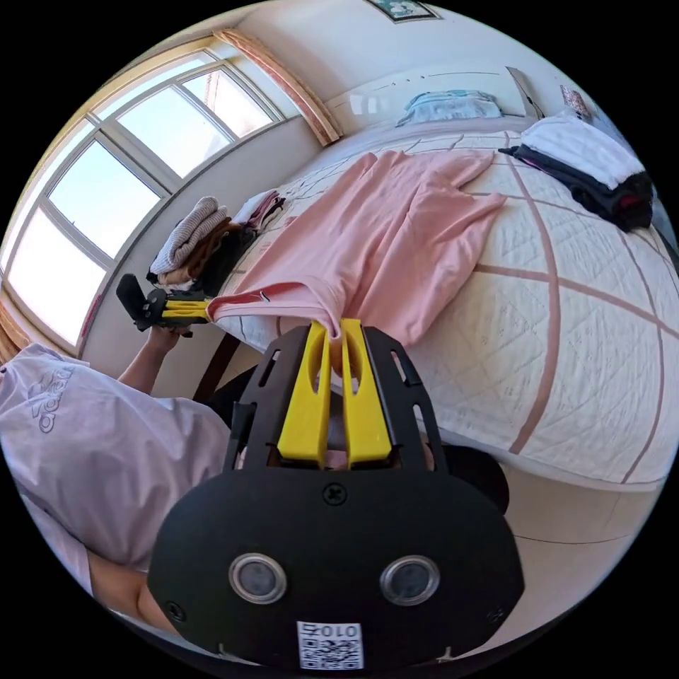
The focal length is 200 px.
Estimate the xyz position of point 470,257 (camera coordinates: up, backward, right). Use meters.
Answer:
(0.110, -0.202, 0.167)

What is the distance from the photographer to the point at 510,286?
0.560 feet

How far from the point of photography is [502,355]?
0.16 metres

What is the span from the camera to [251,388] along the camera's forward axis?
0.257 ft

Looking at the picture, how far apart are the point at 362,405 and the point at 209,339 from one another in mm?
1809

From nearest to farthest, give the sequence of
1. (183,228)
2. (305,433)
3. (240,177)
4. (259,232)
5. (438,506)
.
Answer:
1. (438,506)
2. (305,433)
3. (183,228)
4. (259,232)
5. (240,177)

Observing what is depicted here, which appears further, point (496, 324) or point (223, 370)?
point (223, 370)

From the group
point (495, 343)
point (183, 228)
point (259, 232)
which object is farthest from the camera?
point (259, 232)

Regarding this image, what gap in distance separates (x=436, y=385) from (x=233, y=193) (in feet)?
6.20

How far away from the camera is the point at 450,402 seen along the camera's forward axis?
0.18 meters

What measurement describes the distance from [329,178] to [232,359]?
161.3cm

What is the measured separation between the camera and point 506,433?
14.7 centimetres

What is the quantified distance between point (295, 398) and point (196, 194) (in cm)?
181.2

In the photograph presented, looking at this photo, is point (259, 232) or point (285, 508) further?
point (259, 232)

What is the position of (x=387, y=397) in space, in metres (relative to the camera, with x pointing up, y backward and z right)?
(-0.021, -0.076, 0.020)

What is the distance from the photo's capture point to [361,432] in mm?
65

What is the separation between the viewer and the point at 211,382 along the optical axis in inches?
61.79

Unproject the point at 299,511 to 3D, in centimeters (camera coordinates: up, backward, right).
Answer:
(-4.3, -4.0, -1.0)

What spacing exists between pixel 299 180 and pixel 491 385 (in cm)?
147.2

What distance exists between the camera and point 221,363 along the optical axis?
161.2cm

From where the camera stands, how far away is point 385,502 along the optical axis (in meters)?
0.04

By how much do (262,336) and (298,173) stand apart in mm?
1632

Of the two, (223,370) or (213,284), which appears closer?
(213,284)
